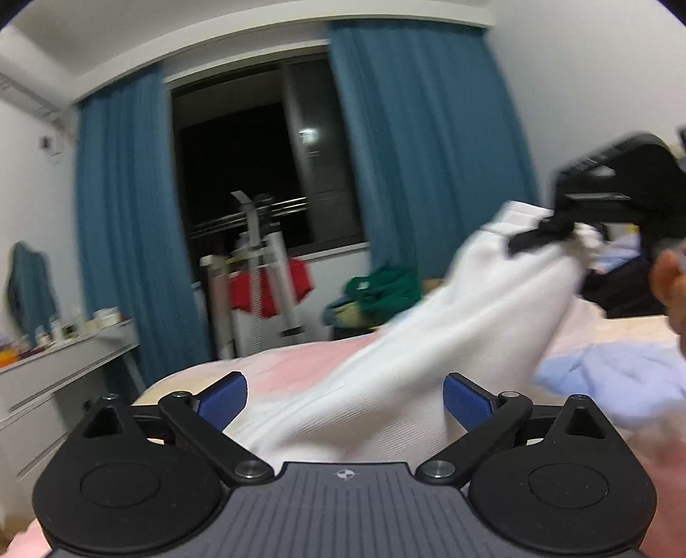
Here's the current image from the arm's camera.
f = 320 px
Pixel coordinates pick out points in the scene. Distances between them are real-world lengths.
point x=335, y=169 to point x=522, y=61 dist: 5.1 feet
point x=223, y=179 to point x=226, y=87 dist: 2.5 feet
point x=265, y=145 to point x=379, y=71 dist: 3.0 feet
